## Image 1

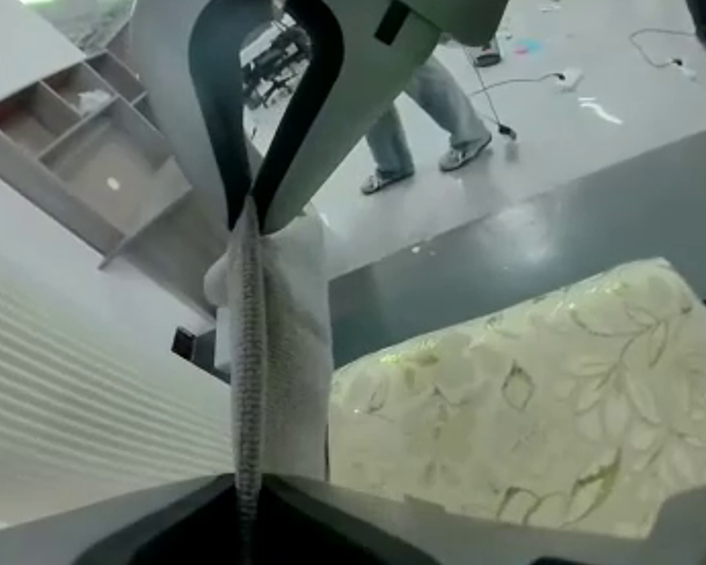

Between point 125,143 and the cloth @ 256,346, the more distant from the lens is point 125,143.
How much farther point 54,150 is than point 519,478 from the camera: 20.1 in.
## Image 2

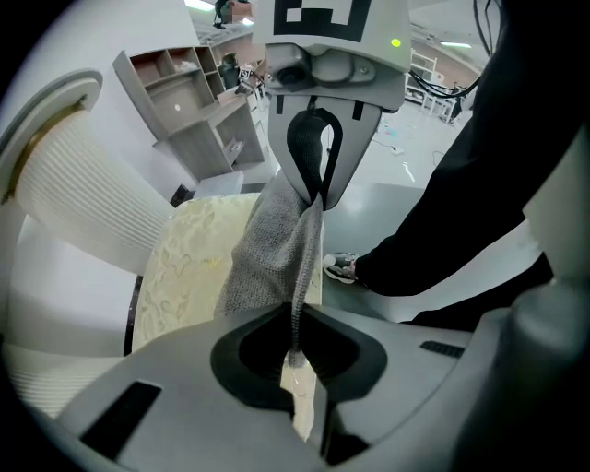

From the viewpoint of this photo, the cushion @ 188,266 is 5.4 in away.
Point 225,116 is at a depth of 27.5 in.
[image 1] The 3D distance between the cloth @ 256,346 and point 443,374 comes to 4.7 in.
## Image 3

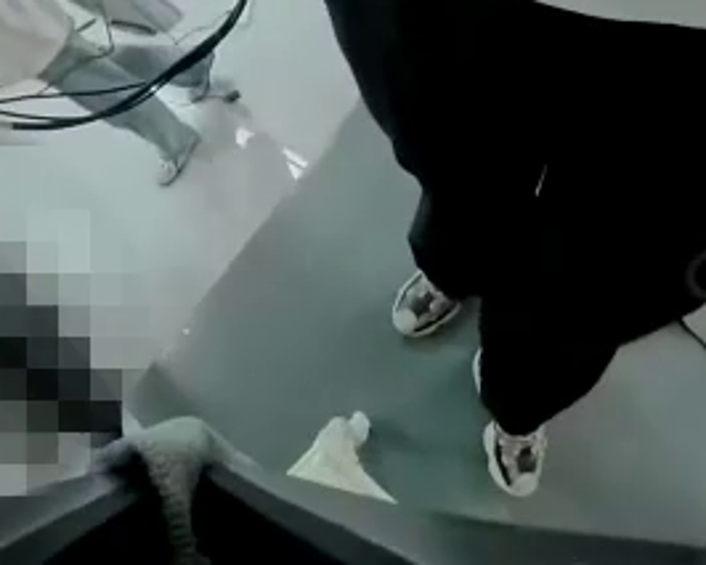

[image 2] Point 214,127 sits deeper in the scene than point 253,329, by 22.4 in.
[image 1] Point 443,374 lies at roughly 7.3 in from the camera.
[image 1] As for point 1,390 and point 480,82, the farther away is point 480,82.
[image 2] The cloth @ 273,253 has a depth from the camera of 5.1 in.
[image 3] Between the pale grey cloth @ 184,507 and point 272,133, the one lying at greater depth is point 272,133.
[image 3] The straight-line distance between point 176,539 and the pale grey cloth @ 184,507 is 0.3 in.
